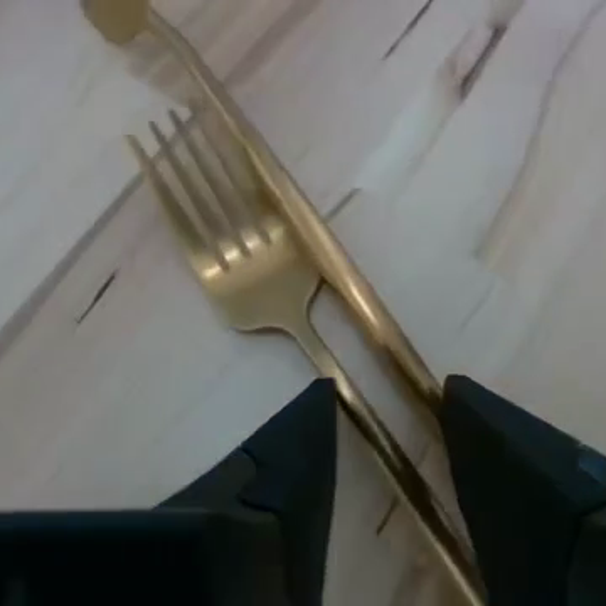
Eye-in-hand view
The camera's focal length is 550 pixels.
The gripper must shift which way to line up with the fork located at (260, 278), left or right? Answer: Left.
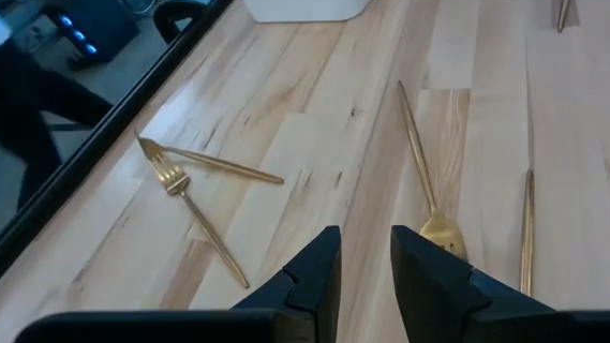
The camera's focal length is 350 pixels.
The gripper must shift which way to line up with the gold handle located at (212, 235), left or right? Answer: Left.
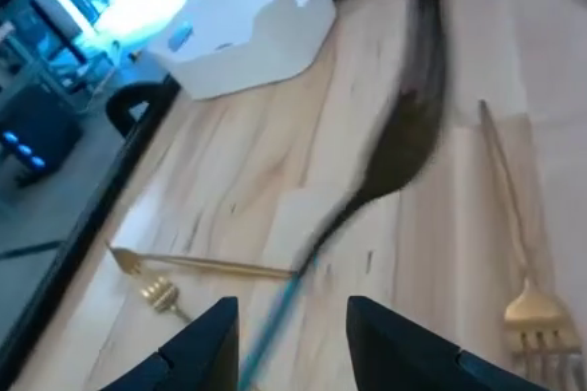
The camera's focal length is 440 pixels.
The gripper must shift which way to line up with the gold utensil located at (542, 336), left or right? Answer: Right.
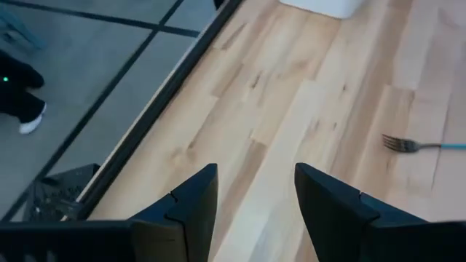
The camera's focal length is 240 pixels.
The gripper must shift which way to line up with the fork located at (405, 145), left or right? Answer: Right.
